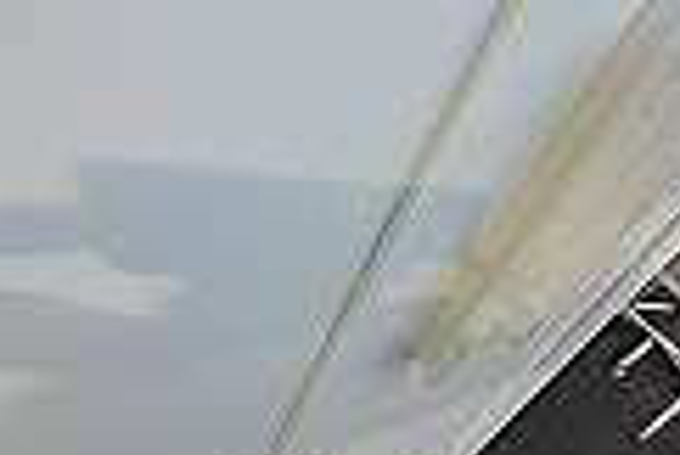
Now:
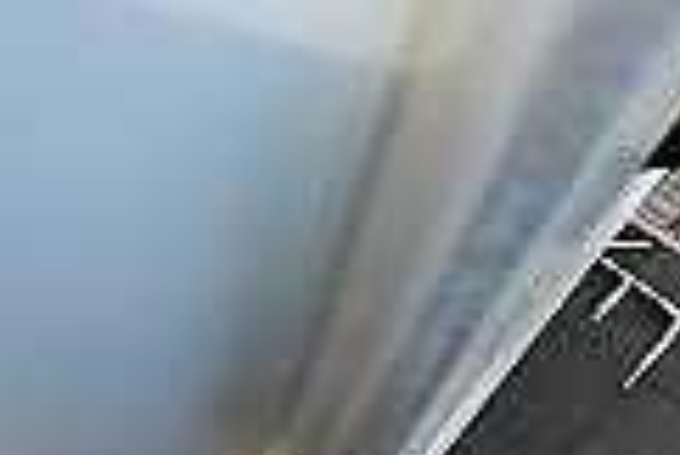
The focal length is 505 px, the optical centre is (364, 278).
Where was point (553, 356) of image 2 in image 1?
[572, 398]
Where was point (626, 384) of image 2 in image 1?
[642, 437]
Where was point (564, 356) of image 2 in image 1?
[583, 400]
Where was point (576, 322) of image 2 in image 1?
[597, 371]
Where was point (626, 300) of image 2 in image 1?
[648, 357]
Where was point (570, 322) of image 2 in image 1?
[591, 369]
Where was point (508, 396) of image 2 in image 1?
[526, 426]
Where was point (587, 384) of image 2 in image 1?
[603, 431]
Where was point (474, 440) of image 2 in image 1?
out of view
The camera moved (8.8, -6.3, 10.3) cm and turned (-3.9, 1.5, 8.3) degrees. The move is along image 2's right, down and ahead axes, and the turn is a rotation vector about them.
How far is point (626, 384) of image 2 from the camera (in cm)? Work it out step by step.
Same point in image 1: (642, 437)
Lens distortion: small
Corrected for the turn = (642, 437) rotated by (3.9, -1.5, -8.3) degrees = (638, 359)
Shift in y = 359 - 384 = -25 px
Pixels from centre = 359 - 278 = 81 px
Depth = (focal length × move down - pixels from centre × move ahead) / shift = (505 × (-6.3) - 81 × 10.3) / (-25) = (-3181.5 - 834.3) / (-25) = -4015.8 / (-25) = 160.6 cm
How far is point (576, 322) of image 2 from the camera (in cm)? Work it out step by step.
Same point in image 1: (597, 371)
Lens distortion: small
Corrected for the turn = (597, 371) rotated by (3.9, -1.5, -8.3) degrees = (588, 302)
Shift in y = 302 - 322 = -20 px
Pixels from centre = 302 - 278 = 24 px
Depth = (focal length × move down - pixels from centre × move ahead) / shift = (505 × (-6.3) - 24 × 10.3) / (-20) = (-3181.5 - 247.2) / (-20) = -3428.7 / (-20) = 171.4 cm
